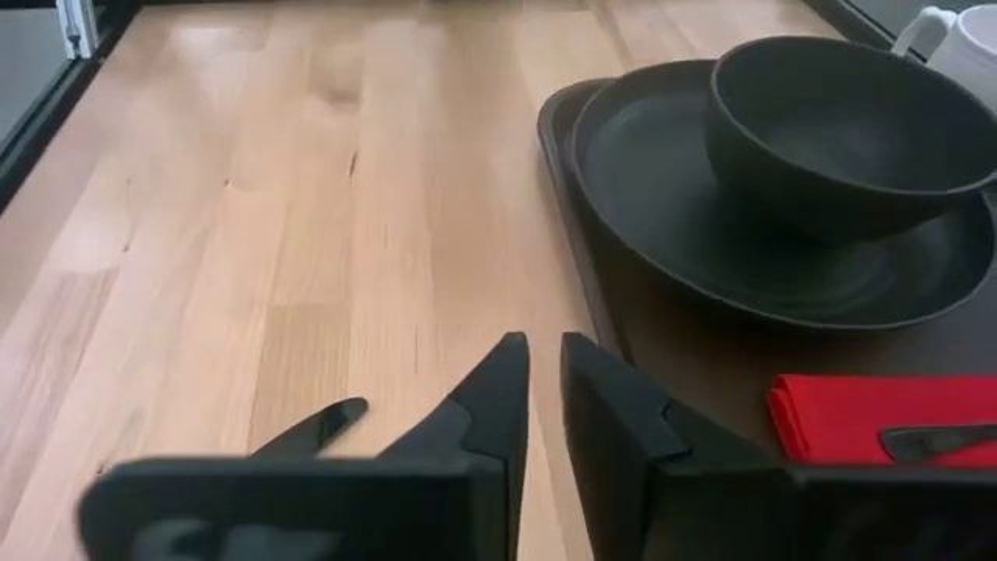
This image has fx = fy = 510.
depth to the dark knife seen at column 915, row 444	23 cm
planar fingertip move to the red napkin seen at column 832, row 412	14 cm right / 8 cm down
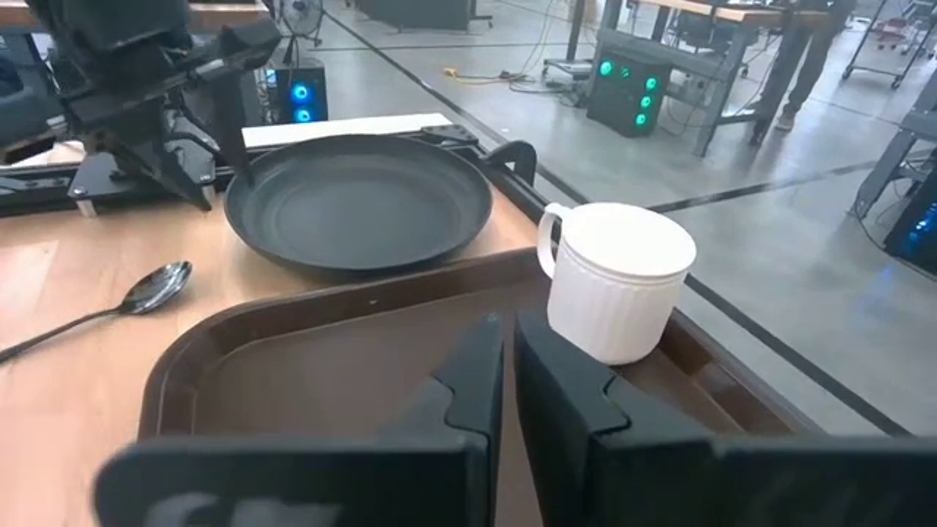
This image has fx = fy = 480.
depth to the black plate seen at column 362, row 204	50 cm
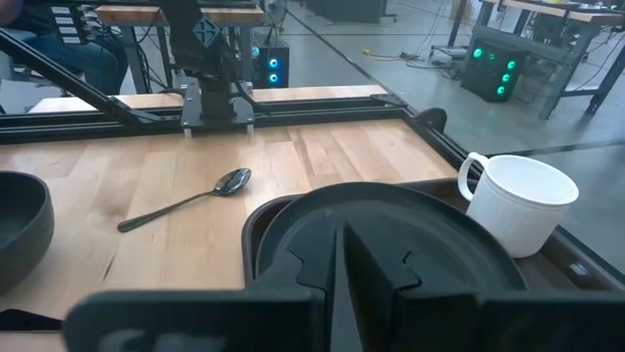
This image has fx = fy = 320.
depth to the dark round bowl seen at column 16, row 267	26 cm
